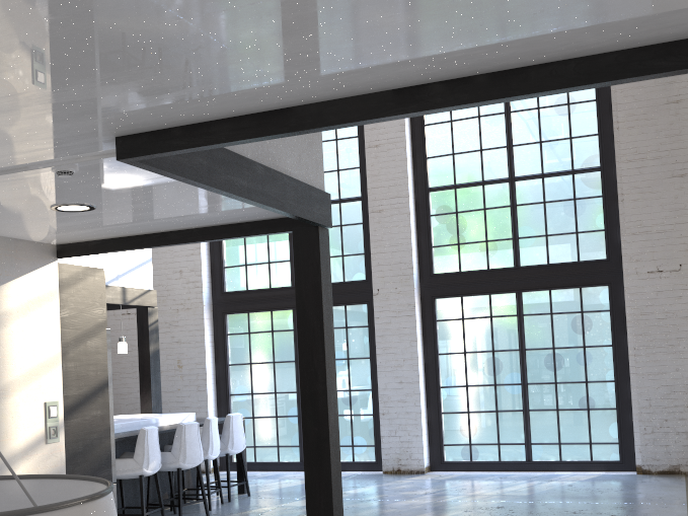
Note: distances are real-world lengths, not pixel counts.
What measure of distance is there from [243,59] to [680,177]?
898 centimetres

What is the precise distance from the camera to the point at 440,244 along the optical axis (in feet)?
38.3

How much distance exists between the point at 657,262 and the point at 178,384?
6423mm

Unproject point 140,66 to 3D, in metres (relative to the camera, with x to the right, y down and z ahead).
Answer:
(-0.56, -0.52, 2.47)

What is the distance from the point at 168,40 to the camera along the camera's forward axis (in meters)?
2.30

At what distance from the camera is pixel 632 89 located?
35.2 feet

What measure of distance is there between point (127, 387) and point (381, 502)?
5121 mm

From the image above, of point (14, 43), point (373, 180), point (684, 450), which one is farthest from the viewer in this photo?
point (373, 180)

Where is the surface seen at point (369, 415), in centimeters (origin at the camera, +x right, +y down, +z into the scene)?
(33, 207, 1177)

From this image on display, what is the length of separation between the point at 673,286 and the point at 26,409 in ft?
25.1

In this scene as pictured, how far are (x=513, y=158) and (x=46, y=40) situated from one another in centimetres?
966

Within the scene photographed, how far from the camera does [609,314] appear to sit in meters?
10.9

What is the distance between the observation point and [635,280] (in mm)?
10520

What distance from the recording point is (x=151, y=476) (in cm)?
854

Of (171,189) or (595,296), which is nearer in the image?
(171,189)

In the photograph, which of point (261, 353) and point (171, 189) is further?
point (261, 353)

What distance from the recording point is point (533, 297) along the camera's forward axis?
36.8ft

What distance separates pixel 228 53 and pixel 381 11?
449 millimetres

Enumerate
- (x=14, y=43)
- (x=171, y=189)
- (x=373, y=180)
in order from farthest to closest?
(x=373, y=180) → (x=171, y=189) → (x=14, y=43)

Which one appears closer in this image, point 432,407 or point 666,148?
point 666,148

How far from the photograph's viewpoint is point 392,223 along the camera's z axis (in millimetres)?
11578

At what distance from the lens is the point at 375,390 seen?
38.4ft

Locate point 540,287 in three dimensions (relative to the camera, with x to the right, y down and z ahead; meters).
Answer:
(2.39, 0.37, 11.13)
